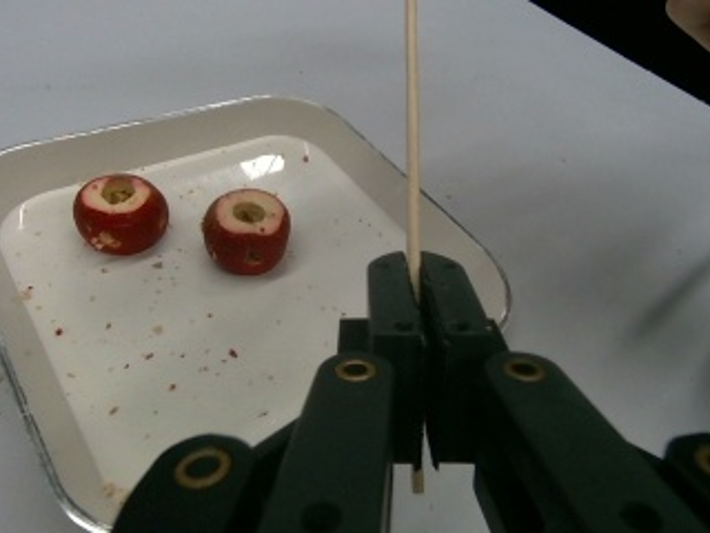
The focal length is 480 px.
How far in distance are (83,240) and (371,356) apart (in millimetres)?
138

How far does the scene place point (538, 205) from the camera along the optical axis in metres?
0.242

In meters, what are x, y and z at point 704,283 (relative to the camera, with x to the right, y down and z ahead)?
(0.168, 0.008, 0.227)

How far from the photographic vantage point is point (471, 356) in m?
0.073

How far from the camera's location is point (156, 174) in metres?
0.197

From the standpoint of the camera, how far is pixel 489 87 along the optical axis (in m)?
0.321

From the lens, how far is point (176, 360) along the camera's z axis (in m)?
0.145

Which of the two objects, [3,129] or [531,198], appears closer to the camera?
[3,129]

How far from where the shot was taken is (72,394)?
0.133 m

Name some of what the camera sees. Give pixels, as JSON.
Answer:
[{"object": "skewer", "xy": [409, 134]}]

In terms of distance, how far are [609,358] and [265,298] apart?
133mm

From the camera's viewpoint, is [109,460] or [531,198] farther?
[531,198]

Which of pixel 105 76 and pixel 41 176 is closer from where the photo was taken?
pixel 41 176

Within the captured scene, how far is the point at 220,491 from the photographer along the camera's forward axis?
52 millimetres

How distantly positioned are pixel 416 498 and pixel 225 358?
7.0cm

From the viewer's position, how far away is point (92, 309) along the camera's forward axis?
0.151 meters

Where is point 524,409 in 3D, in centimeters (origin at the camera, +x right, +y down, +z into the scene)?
(2.1, 1.8, 6.0)

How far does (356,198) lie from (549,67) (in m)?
0.247
